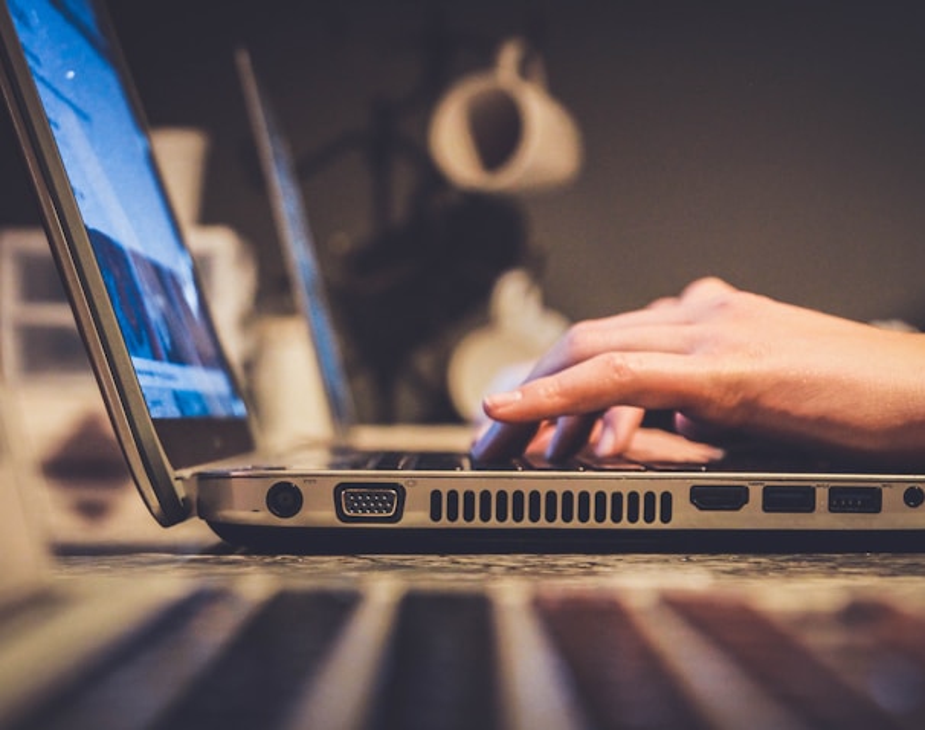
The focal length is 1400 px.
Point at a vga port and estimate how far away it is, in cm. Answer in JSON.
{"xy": [370, 501], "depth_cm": 35.5}
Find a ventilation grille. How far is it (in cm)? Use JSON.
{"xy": [550, 507], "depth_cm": 35.6}
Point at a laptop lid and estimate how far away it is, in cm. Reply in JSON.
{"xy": [296, 242], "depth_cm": 79.3}
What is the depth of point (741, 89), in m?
1.08
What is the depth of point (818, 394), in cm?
38.9
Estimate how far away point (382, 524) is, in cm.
35.5
